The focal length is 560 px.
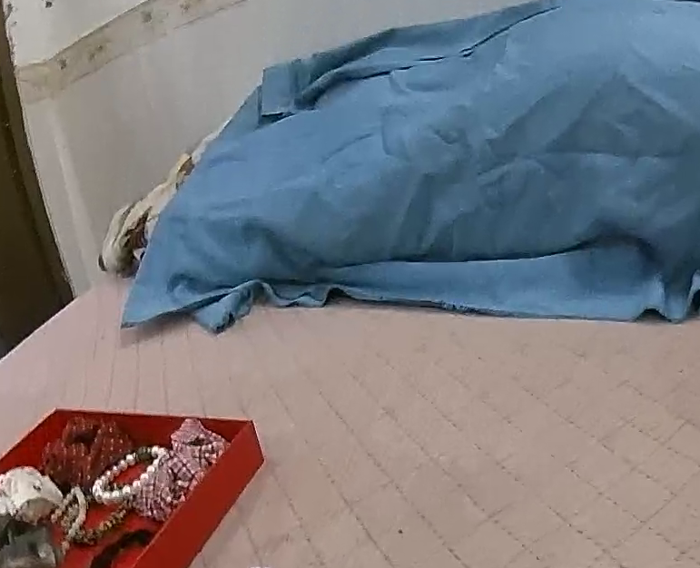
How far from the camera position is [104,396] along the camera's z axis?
22.35 inches

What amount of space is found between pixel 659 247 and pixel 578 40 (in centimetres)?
27.3

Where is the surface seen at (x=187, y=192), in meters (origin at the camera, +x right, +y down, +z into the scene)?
(-0.255, -0.152, 0.851)

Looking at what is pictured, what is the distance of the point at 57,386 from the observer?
0.626 meters

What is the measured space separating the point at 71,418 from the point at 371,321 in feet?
1.064

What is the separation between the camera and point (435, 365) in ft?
1.586

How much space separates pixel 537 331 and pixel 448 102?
0.321m

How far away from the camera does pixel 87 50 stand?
1.164 m

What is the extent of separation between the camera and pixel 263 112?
94.2 centimetres

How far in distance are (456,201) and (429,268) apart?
0.082 metres

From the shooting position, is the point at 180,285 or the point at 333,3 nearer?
the point at 180,285

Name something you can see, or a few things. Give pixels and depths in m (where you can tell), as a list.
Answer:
- red tray (219, 500): 0.338 m
- bed (586, 459): 0.325 m
- pearl bracelet (128, 474)
- blue sheet (523, 169): 0.573 m

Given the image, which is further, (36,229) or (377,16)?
(36,229)

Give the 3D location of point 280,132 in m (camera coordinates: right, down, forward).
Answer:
(-0.114, -0.248, 0.876)

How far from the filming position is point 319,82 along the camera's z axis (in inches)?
36.08

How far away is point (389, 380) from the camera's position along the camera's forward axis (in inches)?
18.56

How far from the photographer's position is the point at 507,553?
0.871ft

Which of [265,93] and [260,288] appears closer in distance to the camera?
[260,288]
